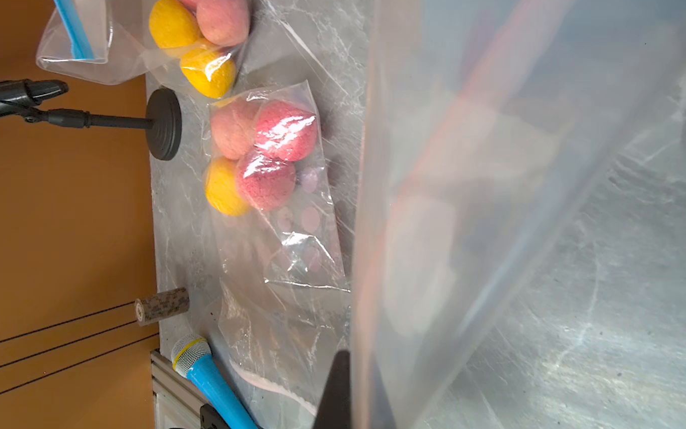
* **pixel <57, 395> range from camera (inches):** 24
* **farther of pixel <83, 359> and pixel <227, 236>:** pixel <83, 359>
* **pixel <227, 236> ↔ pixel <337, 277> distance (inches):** 8
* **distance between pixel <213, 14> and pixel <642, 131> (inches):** 16
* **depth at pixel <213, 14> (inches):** 14
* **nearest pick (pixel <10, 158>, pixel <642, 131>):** pixel <642, 131>
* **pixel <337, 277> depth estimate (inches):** 14
